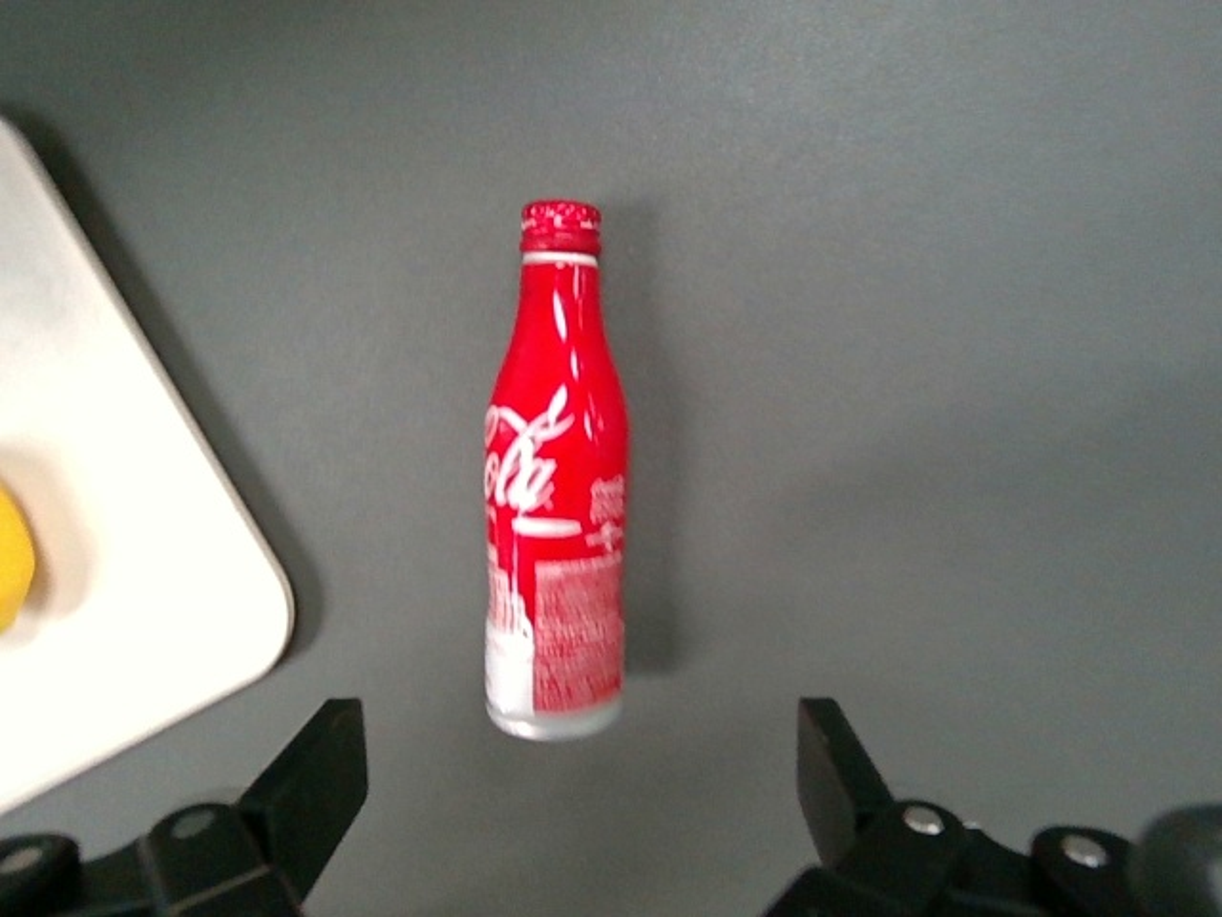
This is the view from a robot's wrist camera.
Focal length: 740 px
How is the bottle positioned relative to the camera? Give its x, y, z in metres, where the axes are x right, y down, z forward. (-0.022, 0.026, 0.247)
